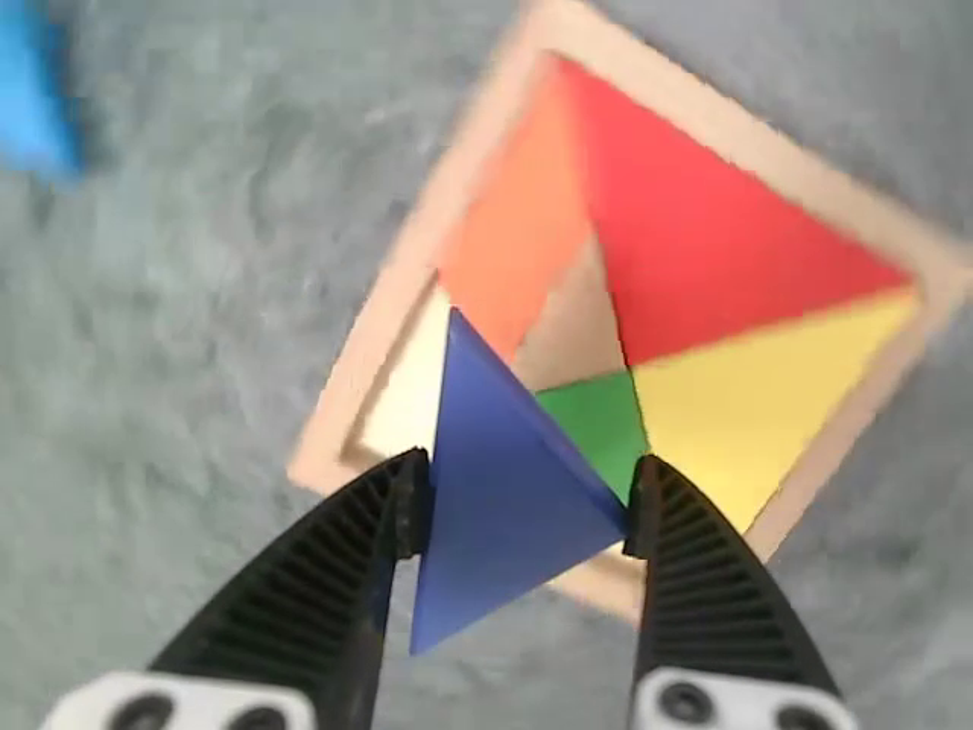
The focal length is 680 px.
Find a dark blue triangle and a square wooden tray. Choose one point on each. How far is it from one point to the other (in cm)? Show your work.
Dark blue triangle: pixel (494, 488), depth ≈ 11.6 cm
Square wooden tray: pixel (844, 204), depth ≈ 15.0 cm
Offset across the image ≈ 9.4 cm
Depth offset = 15.0 - 11.6 = 3.4 cm
Distance = sqrt(offset across the image^2 + depth offset^2) = sqrt(9.4^2 + 3.4^2) = 10.0 cm
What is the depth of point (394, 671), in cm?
19.6
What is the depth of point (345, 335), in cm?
16.4
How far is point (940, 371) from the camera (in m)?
0.17
